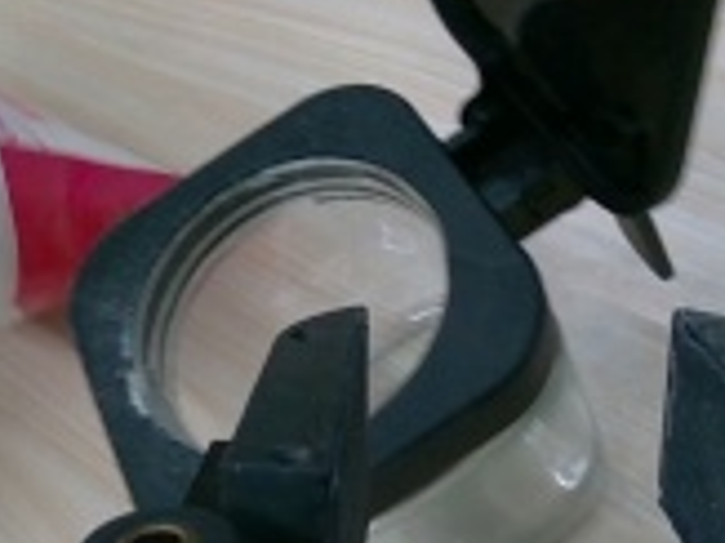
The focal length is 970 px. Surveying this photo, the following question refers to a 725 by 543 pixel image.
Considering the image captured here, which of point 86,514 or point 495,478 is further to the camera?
point 86,514

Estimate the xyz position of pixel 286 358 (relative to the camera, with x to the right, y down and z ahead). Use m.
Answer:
(-0.007, 0.008, 0.093)

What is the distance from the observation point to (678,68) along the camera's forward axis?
11.4cm

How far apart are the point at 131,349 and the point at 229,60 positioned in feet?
0.568

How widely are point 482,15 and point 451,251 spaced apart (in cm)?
4.0

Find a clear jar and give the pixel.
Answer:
[384,393]

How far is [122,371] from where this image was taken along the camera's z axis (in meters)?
0.167

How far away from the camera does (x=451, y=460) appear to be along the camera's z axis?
5.79 inches

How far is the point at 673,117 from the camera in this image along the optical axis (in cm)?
11.8

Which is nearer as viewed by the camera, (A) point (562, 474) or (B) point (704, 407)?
(B) point (704, 407)

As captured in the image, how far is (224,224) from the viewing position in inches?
7.26

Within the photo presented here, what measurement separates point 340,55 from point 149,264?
147mm

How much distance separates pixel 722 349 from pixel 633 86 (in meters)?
0.044

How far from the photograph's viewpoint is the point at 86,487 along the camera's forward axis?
25.9 centimetres

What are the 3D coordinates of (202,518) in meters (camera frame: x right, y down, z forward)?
(-0.012, 0.019, 0.073)

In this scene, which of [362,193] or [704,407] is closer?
[704,407]

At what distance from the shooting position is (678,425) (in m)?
0.104

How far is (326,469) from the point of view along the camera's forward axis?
7.4cm
